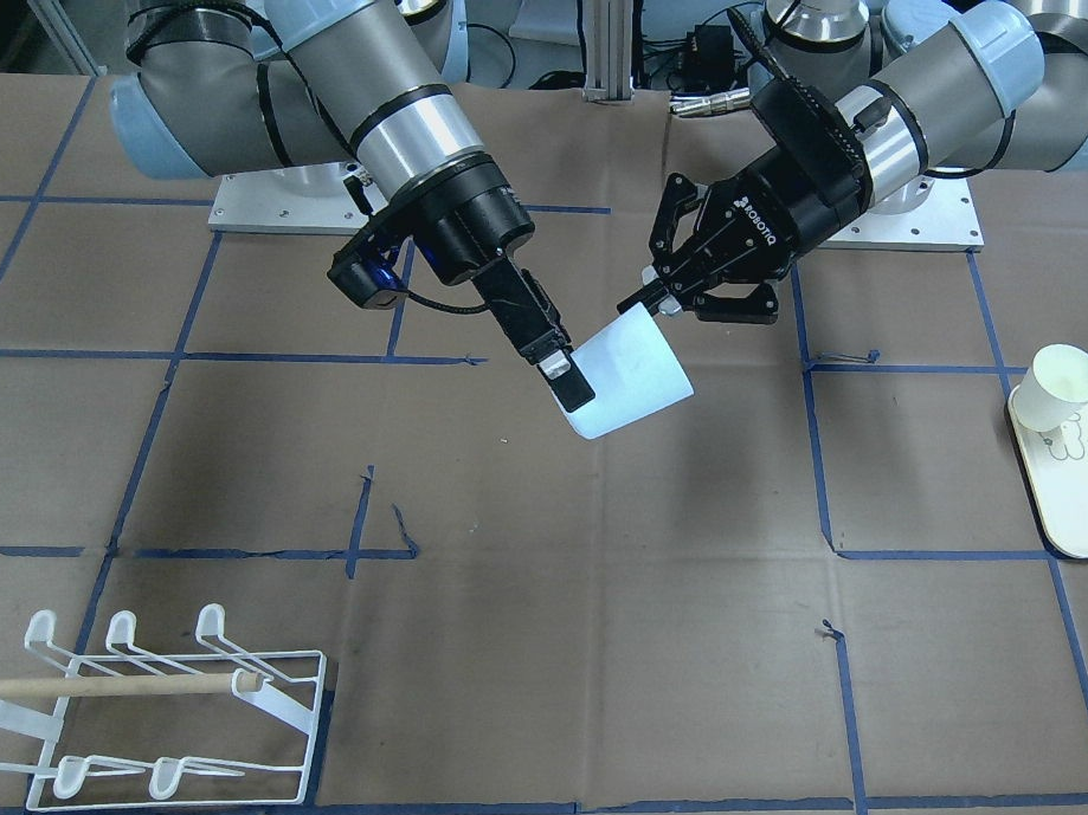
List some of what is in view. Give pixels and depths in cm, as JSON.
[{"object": "white wire cup rack", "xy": [221, 724], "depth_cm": 75.2}]
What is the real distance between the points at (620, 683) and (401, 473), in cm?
32.8
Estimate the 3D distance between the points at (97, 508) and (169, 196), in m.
0.441
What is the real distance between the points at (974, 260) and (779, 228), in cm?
61.3
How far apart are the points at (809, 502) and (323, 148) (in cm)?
57.5
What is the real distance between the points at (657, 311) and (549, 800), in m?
0.454
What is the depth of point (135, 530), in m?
0.840
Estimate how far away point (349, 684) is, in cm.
77.5
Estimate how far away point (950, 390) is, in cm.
98.1
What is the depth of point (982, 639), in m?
0.830
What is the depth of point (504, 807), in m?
0.732
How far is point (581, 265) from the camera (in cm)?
103.9
